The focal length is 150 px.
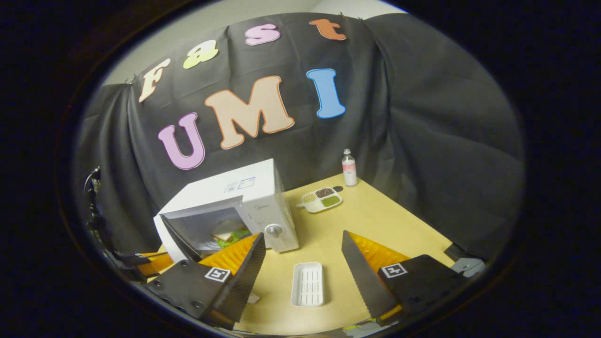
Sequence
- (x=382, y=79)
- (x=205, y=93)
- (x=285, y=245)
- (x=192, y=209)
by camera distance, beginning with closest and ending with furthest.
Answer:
(x=192, y=209) < (x=285, y=245) < (x=205, y=93) < (x=382, y=79)

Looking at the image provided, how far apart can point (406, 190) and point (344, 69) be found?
940mm

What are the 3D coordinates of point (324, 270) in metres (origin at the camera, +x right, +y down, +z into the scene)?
(0.061, 0.291, 0.317)

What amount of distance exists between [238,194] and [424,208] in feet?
3.340

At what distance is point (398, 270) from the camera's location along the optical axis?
0.056m

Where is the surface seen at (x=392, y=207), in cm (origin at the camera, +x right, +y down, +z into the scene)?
(33.7, 14.3, 47.3)

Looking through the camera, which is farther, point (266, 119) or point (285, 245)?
point (266, 119)

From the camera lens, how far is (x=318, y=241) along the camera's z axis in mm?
434

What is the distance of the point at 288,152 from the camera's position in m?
0.738

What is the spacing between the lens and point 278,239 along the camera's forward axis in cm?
36.6

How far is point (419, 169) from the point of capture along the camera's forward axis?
0.685 meters

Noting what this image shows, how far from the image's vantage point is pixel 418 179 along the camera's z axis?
71.8 cm

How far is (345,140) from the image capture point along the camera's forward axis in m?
0.771

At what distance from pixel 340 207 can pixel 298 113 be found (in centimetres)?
50.8

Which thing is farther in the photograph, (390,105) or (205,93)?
(390,105)

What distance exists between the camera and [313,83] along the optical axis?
61.4cm

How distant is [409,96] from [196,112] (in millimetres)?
1092

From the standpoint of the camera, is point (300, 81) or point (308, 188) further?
point (308, 188)

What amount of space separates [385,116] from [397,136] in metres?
0.159

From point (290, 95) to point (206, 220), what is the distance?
29.91 inches

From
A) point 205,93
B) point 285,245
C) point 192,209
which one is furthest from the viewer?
point 205,93

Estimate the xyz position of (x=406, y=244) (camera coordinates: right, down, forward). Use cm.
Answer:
(29.9, 22.8, 30.1)

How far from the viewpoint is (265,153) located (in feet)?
2.337
